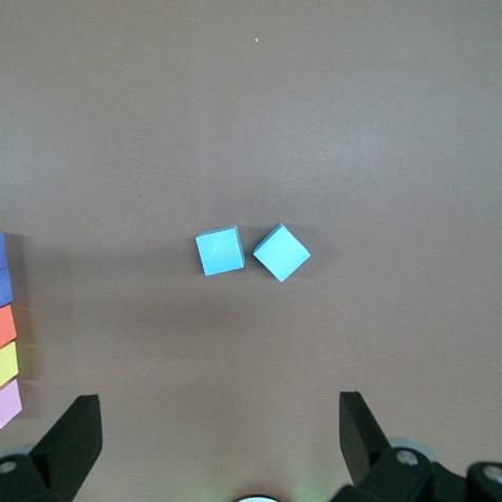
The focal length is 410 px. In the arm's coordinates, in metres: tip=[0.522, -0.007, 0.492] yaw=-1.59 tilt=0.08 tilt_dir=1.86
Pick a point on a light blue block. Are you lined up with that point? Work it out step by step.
Light blue block: at (280, 251)
Going straight down, the gripper lands at: (261, 250)
Gap right in the image ≈ 0.029 m
Gap up in the image ≈ -0.001 m
Image right, in the arm's axes = (cos(yaw), sin(yaw)) = (cos(-1.59), sin(-1.59)) = (-0.019, -1.000)
Image up, in the arm's axes = (-sin(yaw), cos(yaw)) = (1.000, -0.019)
Move = gap right × image right + gap up × image up = 0.029 × (-0.019, -1.000) + (-0.001) × (1.000, -0.019) = (-0.002, -0.029) m
Goal = tip + move = (0.522, -0.007) + (-0.002, -0.029) = (0.520, -0.036) m
Length of the move = √((-0.002)² + (-0.029)²) = 0.029 m
Lined up (within 0.02 m)? 0.029 ≥ 0.02, so no
